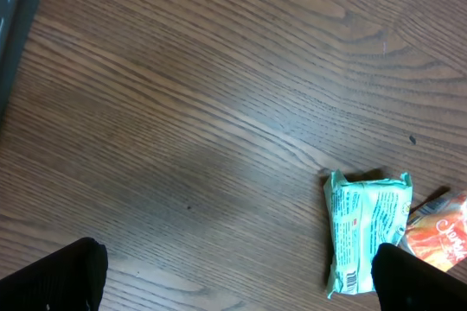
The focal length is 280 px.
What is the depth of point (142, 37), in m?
0.234
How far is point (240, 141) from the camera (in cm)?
25.2
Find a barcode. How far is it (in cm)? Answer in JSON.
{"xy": [352, 276], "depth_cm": 25.1}
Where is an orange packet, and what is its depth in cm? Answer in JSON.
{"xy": [450, 229], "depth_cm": 24.9}
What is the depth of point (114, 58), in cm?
23.5
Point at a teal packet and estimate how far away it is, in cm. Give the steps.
Pixel: (369, 204)
Edges: (331, 234), (404, 231)
Size in pixels = √((404 − 331)² + (234 − 231)²) = 73 px
Real size ≈ 6.6 cm
Depth = focal length × real size / size in pixels = 280 × 6.6 / 73 = 25.3 cm
